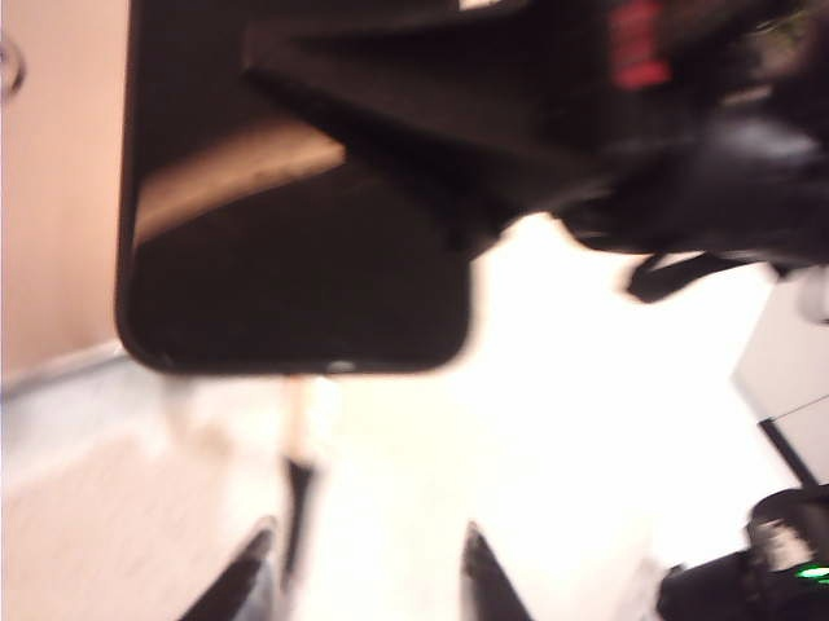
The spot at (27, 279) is 2.2 cm above the table.
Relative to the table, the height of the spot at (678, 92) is 17.2 cm.
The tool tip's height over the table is 10.8 cm.
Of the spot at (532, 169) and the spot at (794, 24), the spot at (794, 24) is higher.
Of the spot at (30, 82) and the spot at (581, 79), the spot at (581, 79) is higher.
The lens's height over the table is 19.0 cm.
